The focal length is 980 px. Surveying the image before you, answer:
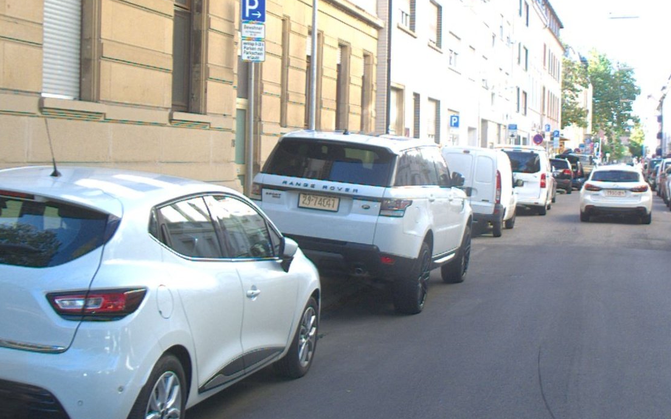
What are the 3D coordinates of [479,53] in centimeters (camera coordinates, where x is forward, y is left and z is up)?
(4450, -653, 675)

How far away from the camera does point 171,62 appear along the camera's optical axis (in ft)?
41.9

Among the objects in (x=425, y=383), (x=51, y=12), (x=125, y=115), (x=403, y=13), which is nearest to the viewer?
(x=425, y=383)

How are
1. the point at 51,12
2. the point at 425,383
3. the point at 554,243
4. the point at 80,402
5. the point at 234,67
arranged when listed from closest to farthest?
1. the point at 80,402
2. the point at 425,383
3. the point at 51,12
4. the point at 234,67
5. the point at 554,243

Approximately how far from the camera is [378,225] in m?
9.91

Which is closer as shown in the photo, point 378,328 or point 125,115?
point 378,328

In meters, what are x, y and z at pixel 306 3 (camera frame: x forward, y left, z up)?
(20.34, 0.62, 4.10)

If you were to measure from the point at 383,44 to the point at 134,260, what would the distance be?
22.0 m

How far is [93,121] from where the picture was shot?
10944mm

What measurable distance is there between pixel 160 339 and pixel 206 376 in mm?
759

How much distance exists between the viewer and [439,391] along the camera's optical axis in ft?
22.8

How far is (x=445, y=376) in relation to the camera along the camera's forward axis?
24.7ft

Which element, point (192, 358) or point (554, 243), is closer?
point (192, 358)

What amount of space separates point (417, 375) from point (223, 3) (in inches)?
325

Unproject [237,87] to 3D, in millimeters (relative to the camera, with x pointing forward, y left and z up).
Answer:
(15788, 1594, 1881)

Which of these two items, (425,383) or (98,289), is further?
(425,383)

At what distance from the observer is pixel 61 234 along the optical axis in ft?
15.7

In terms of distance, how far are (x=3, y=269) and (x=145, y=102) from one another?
766 cm

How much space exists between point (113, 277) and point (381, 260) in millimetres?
5452

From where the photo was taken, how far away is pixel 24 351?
4584 mm

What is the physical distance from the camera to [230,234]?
5970 mm

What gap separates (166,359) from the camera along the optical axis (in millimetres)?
4947

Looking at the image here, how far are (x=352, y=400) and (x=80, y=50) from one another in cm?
601
